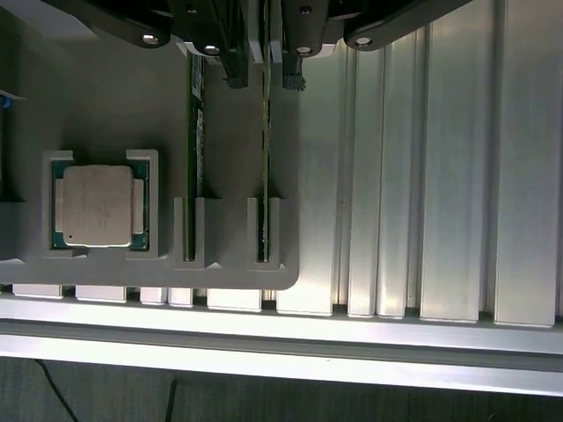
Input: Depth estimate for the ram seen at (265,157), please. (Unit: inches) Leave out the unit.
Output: 6.7
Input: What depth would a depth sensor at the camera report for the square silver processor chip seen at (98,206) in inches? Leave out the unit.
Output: 7.1
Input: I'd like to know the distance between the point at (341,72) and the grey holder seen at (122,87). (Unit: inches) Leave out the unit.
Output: 4.8
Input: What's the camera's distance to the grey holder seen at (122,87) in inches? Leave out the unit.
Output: 7.6
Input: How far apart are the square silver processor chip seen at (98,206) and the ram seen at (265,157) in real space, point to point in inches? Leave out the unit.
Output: 3.6
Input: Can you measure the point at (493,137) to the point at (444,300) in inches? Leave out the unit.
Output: 3.7
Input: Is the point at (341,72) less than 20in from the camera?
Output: Yes.
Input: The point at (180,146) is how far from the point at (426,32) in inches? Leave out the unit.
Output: 5.9
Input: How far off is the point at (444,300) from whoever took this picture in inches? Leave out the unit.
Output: 7.4
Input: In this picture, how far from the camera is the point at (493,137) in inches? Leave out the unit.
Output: 7.4
